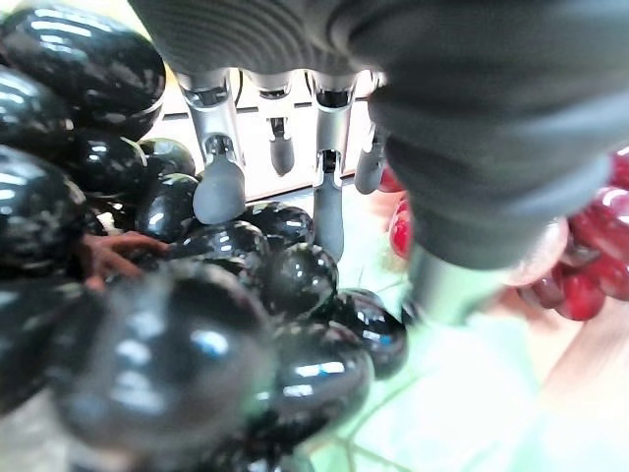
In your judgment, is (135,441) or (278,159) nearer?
(135,441)

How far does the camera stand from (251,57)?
0.088 m

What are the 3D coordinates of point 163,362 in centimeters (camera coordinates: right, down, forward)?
(-3.6, 2.5, 7.0)

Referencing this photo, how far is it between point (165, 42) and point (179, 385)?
0.090 meters

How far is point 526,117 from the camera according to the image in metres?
0.055

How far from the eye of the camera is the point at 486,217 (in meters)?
0.068

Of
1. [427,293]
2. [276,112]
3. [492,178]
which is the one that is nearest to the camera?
[492,178]

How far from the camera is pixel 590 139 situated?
53 millimetres

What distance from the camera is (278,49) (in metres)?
0.084

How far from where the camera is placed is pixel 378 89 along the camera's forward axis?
0.214 feet

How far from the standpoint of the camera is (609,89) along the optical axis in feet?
0.167

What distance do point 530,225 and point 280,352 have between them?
70 millimetres

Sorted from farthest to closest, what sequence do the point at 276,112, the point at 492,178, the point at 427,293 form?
the point at 276,112 > the point at 427,293 > the point at 492,178

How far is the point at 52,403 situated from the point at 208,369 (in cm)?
3.9

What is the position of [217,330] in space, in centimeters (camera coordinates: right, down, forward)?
(-2.5, 1.9, 7.5)

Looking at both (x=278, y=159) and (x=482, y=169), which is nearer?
(x=482, y=169)

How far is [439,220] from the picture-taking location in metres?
0.080

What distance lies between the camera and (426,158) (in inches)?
2.71

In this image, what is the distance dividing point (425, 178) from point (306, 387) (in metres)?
0.064

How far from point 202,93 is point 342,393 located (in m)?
0.107

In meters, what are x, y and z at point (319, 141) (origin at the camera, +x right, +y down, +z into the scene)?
(-0.001, -0.050, 0.138)

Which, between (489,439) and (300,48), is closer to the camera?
(300,48)

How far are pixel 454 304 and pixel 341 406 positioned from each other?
47 millimetres
